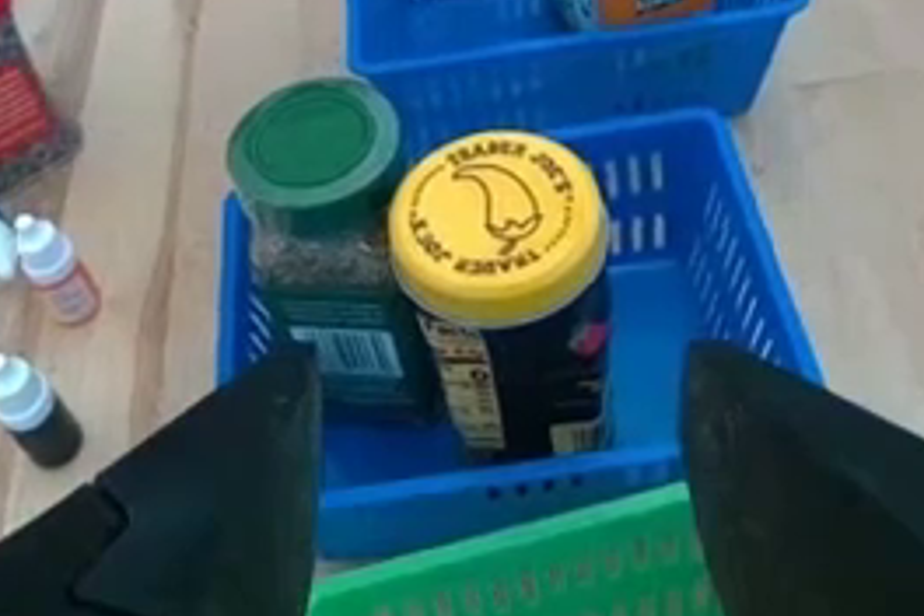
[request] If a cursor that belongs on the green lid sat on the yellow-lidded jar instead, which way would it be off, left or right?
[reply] right
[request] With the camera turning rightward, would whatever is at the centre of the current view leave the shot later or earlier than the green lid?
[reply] later
